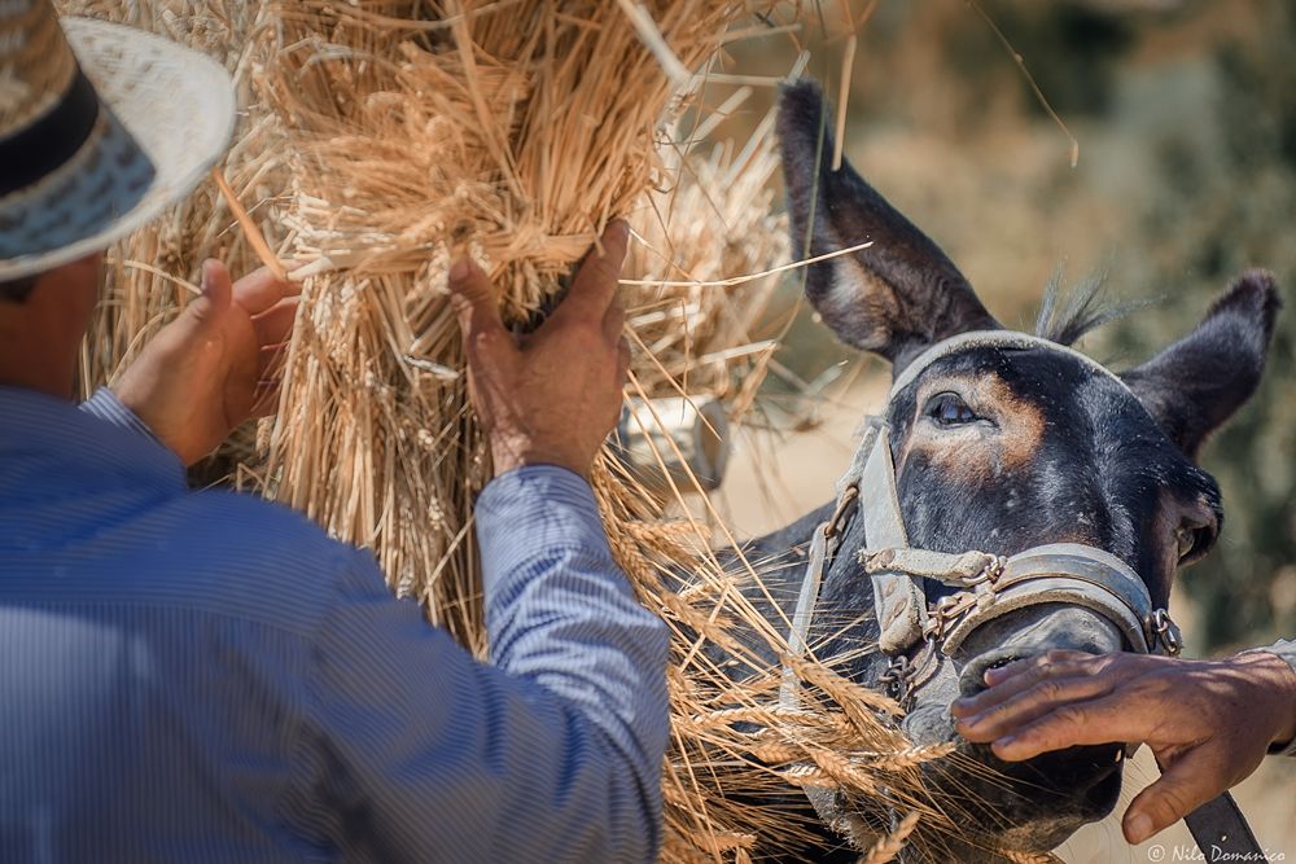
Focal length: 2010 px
- How far does the camera sit from the loose straw at pixel (745, 276)? In feet, please. No need to be exact. Return JSON.
- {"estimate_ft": 5}
